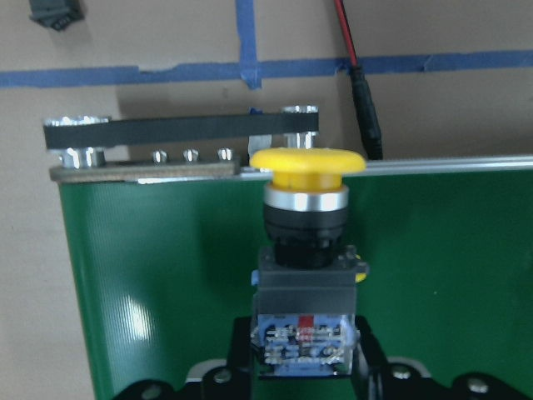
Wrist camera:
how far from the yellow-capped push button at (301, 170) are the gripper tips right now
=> 7.6 cm
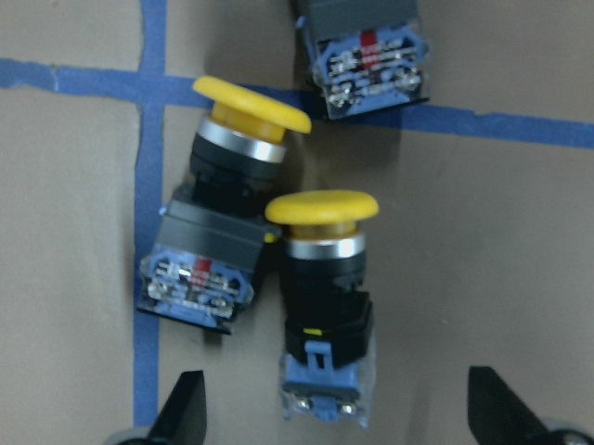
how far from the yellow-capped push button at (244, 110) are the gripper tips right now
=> 10.1 cm
